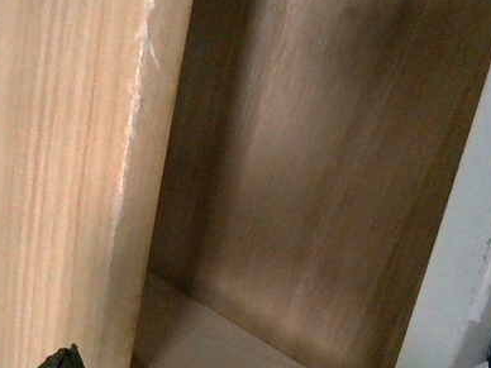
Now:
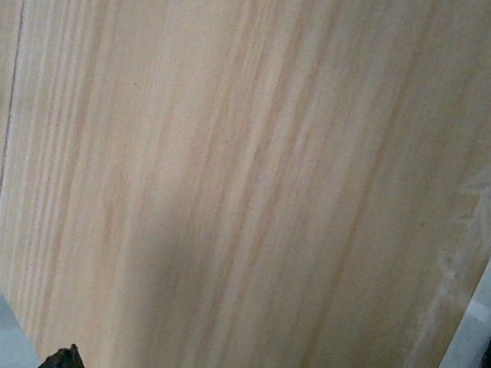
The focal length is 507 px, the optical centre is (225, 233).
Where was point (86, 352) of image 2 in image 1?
out of view
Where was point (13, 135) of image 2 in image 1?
out of view
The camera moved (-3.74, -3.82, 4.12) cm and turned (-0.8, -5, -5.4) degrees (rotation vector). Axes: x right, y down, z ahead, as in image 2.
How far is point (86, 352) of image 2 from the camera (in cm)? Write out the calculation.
In image 1: out of view, so can't triangulate
Depth ≈ 16.4 cm
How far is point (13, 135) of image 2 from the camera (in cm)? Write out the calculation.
In image 1: out of view, so can't triangulate
Depth ≈ 21.9 cm
